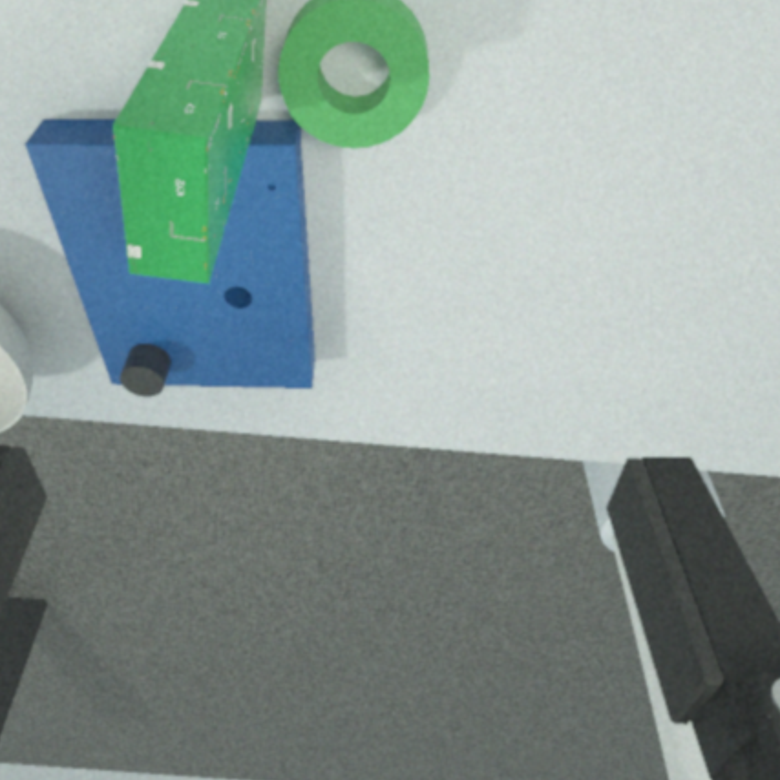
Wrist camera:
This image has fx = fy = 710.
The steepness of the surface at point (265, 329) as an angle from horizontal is 0 degrees.
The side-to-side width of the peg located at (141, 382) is 0.026 m.
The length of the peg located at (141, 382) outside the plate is 0.020 m.
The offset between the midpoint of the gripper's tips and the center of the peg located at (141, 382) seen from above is 0.245 m.
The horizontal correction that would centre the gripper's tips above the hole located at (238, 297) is 0.173 m.
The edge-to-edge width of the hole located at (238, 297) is 0.016 m.
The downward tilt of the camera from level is 43 degrees.
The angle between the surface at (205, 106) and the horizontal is 90 degrees.
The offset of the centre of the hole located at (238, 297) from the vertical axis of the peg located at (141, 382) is 0.077 m.
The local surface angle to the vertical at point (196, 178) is 87 degrees.
